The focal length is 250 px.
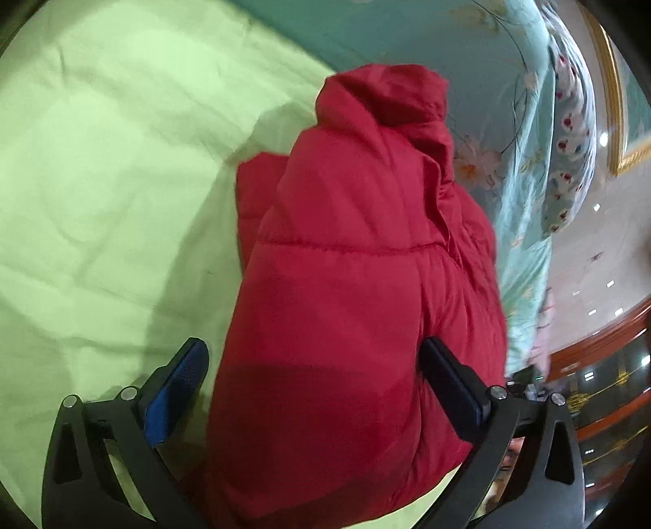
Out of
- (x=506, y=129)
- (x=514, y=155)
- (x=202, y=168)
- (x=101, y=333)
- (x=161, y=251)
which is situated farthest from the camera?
(x=514, y=155)

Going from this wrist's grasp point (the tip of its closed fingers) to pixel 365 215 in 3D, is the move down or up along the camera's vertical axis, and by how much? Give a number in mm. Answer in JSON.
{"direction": "up", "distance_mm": 54}

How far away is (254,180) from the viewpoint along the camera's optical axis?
137 millimetres

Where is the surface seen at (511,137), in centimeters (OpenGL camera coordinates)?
(27.9, 18.0, -23.5)

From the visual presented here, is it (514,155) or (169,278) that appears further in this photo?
(514,155)

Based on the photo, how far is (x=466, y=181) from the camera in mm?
327

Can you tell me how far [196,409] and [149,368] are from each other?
0.028 m

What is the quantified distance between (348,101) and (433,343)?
0.129 metres

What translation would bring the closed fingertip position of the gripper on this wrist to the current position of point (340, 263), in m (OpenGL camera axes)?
(0.010, 0.035, 0.043)

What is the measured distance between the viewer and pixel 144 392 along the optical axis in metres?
0.061

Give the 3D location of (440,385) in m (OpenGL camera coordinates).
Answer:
(0.052, -0.049, -0.085)

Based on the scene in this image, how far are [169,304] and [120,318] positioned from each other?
2.4 cm

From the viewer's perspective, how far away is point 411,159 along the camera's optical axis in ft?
0.393

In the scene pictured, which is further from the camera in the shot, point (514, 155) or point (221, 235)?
point (514, 155)

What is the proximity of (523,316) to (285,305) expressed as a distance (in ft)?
3.535

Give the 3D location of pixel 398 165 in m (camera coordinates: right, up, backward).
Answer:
(0.042, 0.049, -0.112)

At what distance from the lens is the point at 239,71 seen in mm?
146

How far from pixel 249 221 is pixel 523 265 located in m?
0.845

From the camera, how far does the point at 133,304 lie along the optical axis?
0.082m

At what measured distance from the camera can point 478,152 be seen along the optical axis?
27.6 centimetres

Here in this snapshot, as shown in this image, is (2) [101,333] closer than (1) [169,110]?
Yes

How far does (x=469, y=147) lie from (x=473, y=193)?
9.6 cm

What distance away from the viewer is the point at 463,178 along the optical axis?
32.5 centimetres

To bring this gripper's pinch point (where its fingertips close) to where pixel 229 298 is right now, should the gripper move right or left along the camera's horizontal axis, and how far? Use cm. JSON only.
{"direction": "left", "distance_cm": 4.1}

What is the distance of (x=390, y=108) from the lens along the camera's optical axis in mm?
123

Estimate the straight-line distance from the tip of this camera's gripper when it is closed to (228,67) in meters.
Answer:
0.196

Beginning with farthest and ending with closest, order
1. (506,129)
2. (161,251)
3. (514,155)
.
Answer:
(514,155) > (506,129) > (161,251)
